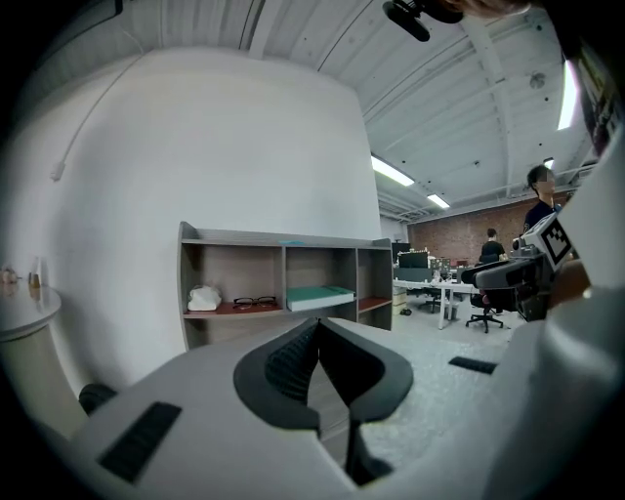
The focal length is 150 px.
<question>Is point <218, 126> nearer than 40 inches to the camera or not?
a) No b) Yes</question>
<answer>b)</answer>
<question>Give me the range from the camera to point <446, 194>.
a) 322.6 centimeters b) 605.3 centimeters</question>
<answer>a)</answer>
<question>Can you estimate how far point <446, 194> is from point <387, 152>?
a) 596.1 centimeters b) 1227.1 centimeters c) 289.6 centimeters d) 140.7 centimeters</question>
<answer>c)</answer>
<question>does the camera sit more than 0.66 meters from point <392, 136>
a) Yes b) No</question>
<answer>a)</answer>
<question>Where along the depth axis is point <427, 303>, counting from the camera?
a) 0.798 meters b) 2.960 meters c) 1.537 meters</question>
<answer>b)</answer>
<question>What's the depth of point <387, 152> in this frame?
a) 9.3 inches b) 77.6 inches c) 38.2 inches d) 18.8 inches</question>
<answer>b)</answer>
